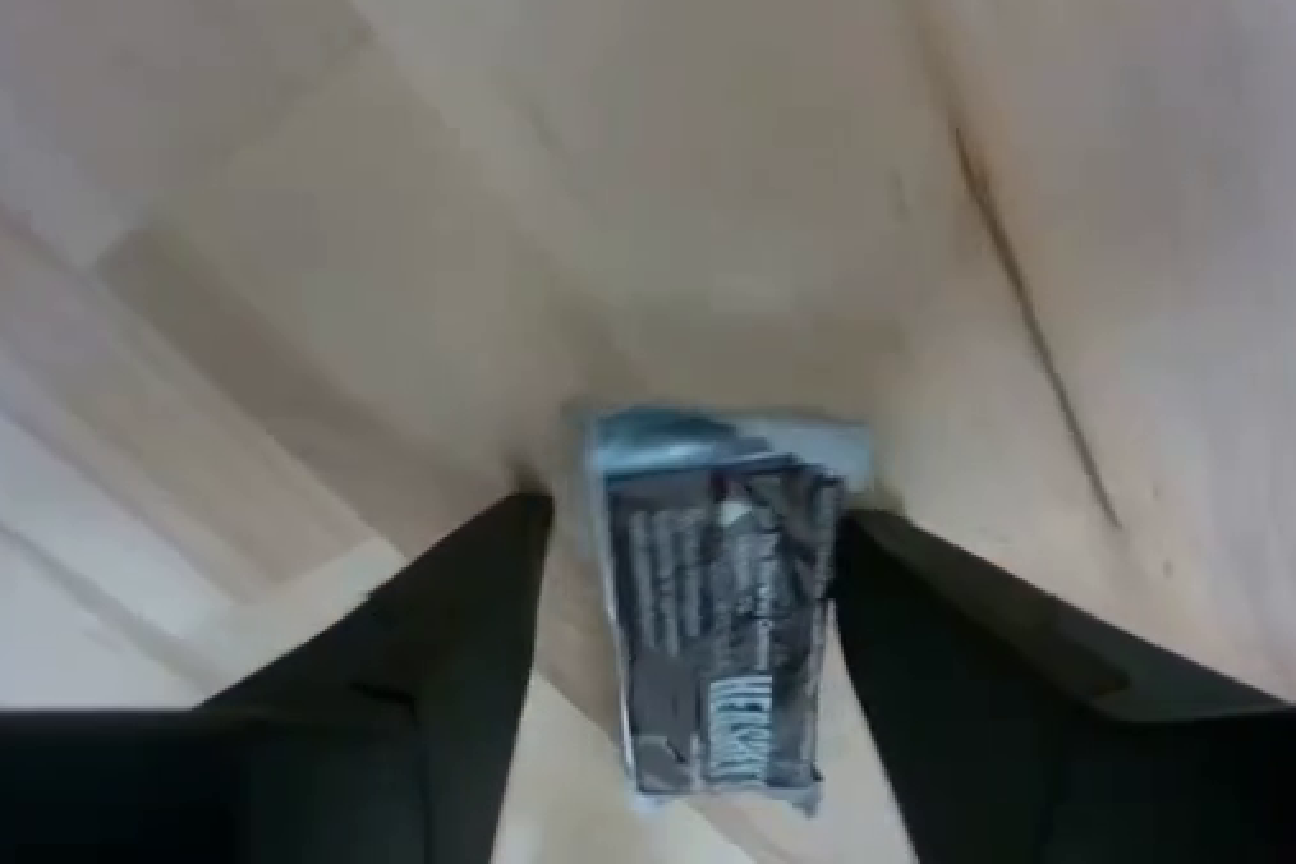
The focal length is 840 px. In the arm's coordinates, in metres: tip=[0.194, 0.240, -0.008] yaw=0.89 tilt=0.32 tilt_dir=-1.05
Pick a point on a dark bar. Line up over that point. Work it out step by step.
Dark bar: pixel (711, 599)
Where the gripper would land: (704, 541)
Error right in the image ~ 0.002 m
Error up in the image ~ -0.002 m
Image right, in the arm's axes = (cos(yaw), sin(yaw)) = (cos(0.89), sin(0.89)) = (0.629, 0.777)
Image up, in the arm's axes = (-sin(yaw), cos(yaw)) = (-0.777, 0.629)
Move = error right * image right + error up * image up = 0.002 * (0.629, 0.777) + (-0.002) * (-0.777, 0.629) = (0.003, 0.000) m
New position = tip + move = (0.194, 0.240) + (0.003, 0.000) = (0.197, 0.240) m
Length of the move = sqrt(0.003**2 + 0.000**2) = 0.003 m
Already lined up (within 0.02 m)? 0.003 < 0.02, so yes
